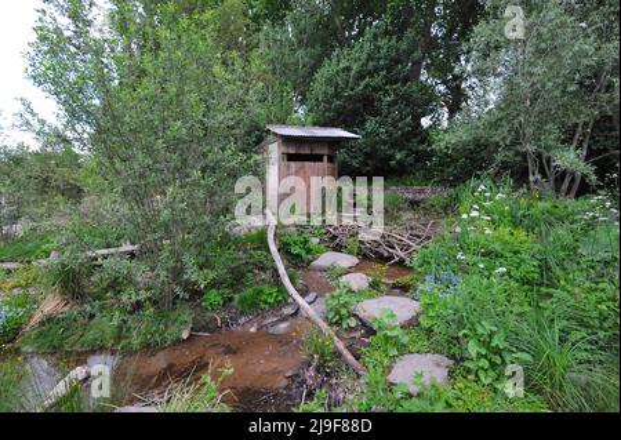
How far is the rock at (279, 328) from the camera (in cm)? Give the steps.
Edges: (267, 331), (292, 322)
Real size ≈ 33.3 cm
Size in pixels = √((292 − 267)² + (331 − 322)²) = 27 px
Focal length ≈ 320 px
Depth = focal length × real size ÷ size in pixels = 320 × 33.3 ÷ 27 = 394.7 cm
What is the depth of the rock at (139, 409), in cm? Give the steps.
Edges: (115, 409), (157, 409)
Real size ≈ 32.6 cm
Size in pixels = 157 − 115 = 42 px
Depth = focal length × real size ÷ size in pixels = 320 × 32.6 ÷ 42 = 248.4 cm
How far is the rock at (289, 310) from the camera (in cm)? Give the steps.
Edges: (281, 313), (298, 306)
Real size ≈ 25.7 cm
Size in pixels = √((298 − 281)² + (313 − 306)²) = 18 px
Depth = focal length × real size ÷ size in pixels = 320 × 25.7 ÷ 18 = 456.9 cm
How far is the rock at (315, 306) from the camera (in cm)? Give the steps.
Edges: (300, 310), (326, 310)
Real size ≈ 35.3 cm
Size in pixels = 326 − 300 = 26 px
Depth = focal length × real size ÷ size in pixels = 320 × 35.3 ÷ 26 = 434.5 cm
